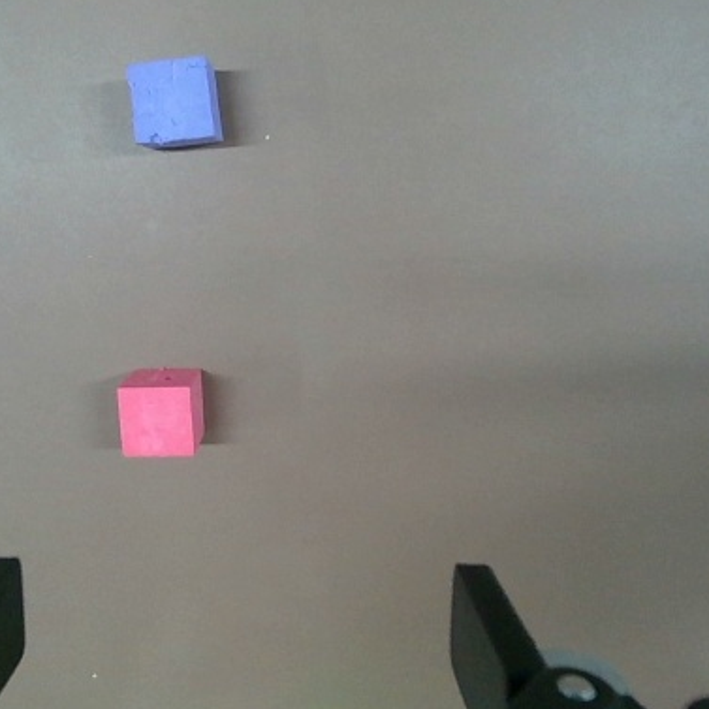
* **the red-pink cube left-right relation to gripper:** Left
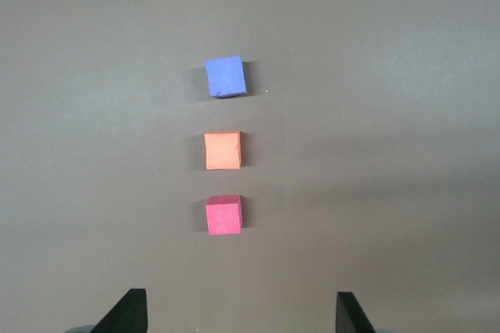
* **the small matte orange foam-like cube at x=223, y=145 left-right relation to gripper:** Left
